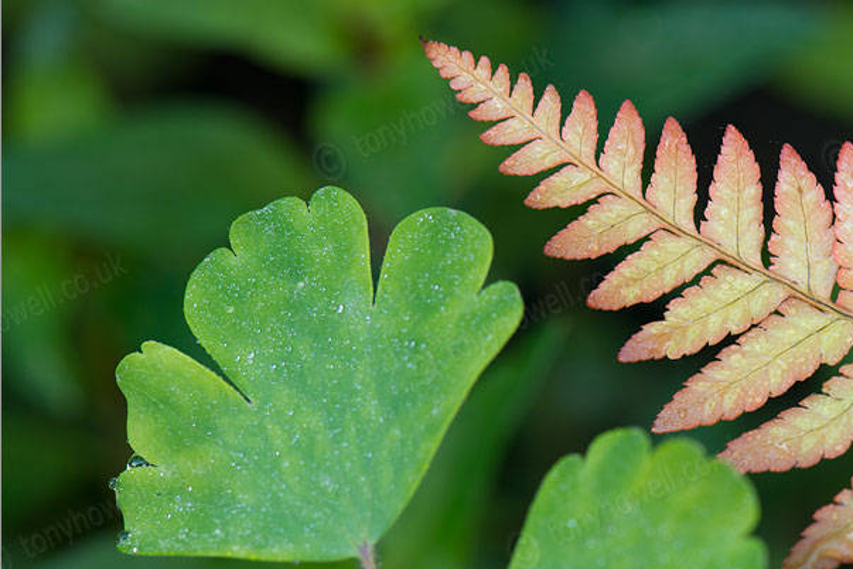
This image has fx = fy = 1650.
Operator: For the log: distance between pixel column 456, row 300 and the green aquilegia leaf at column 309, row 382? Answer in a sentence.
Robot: The real-world distance between pixel column 456, row 300 and the green aquilegia leaf at column 309, row 382 is approximately 1.7cm.
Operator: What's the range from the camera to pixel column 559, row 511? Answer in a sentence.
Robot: The distance between the lens and pixel column 559, row 511 is 15.4cm.
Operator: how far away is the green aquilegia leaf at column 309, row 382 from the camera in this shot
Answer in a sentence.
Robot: Measured from the camera, the green aquilegia leaf at column 309, row 382 is 16.2cm away.
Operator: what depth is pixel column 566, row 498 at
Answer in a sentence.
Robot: In camera coordinates, pixel column 566, row 498 has a depth of 15.4cm.
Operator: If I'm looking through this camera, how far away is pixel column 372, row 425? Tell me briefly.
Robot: Measured from the camera, pixel column 372, row 425 is 16.3cm away.
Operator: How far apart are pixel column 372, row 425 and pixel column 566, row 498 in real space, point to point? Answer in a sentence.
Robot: The distance separating pixel column 372, row 425 and pixel column 566, row 498 is roughly 2.3cm.
